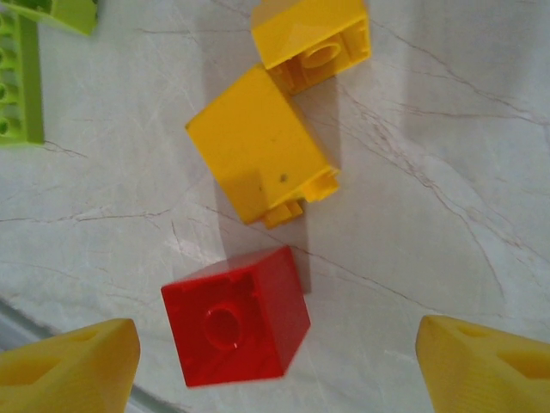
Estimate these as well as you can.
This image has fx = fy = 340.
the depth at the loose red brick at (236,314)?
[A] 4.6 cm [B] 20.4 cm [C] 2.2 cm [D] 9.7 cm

[D]

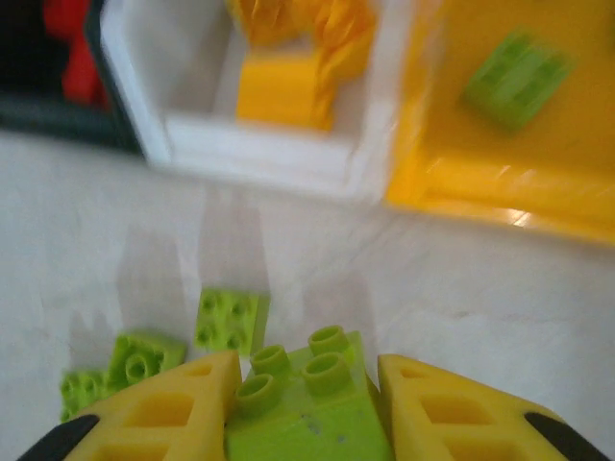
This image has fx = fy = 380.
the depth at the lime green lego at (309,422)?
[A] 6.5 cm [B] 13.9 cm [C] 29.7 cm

[A]

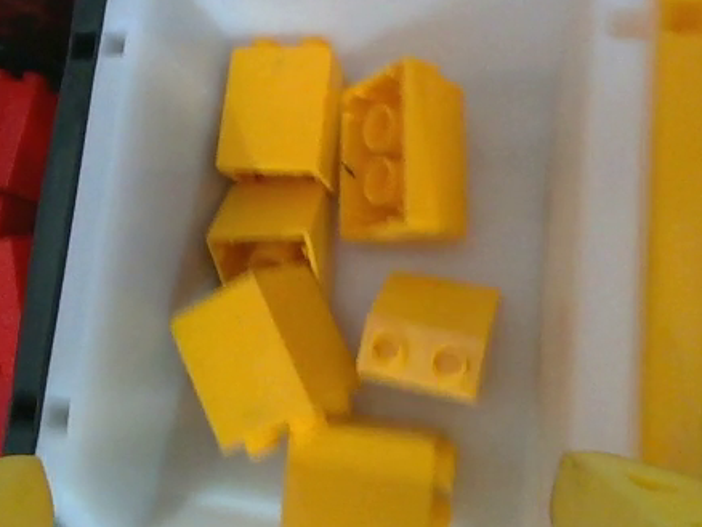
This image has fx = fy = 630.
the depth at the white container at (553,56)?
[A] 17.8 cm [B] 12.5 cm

[A]

